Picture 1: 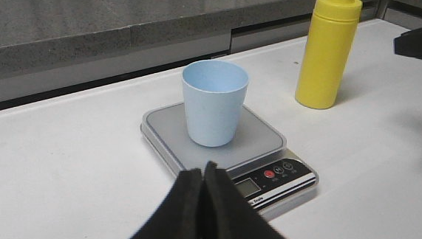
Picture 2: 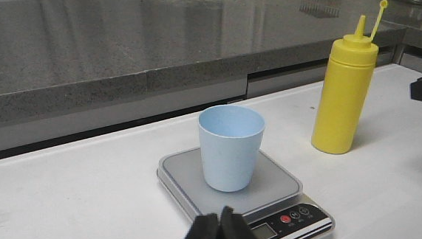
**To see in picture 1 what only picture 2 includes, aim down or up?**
up

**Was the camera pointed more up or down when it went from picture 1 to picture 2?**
up

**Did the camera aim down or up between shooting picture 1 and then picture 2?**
up

